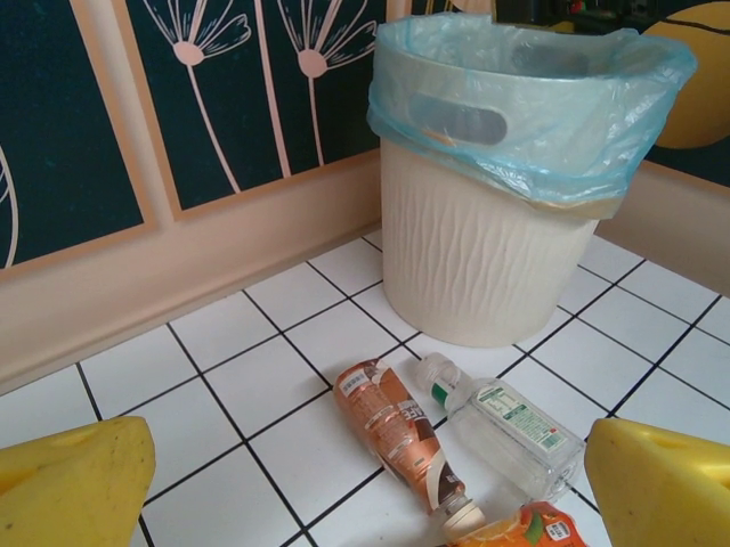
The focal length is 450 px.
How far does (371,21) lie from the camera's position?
0.560m

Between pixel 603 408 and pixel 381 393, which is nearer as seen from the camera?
pixel 381 393

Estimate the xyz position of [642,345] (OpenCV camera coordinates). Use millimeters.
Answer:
(326, 81, 520)

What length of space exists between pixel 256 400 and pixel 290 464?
0.080m

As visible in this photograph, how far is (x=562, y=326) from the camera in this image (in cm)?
54.4

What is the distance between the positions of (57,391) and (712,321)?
29.73 inches

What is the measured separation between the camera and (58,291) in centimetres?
48.0

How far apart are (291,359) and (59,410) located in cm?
23.2

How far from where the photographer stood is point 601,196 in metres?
0.359

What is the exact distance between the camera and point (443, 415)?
445 mm

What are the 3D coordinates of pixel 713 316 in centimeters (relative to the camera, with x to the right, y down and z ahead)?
(44.2, 5.1, 56.2)

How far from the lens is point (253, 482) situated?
38.9cm

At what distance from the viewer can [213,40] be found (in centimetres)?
45.6

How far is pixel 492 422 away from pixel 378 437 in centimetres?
9.6

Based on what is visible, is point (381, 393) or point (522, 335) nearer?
point (381, 393)

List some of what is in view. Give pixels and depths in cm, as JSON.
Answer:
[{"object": "bin liner", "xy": [536, 103], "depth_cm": 32.8}]

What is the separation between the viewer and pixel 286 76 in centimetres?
52.7
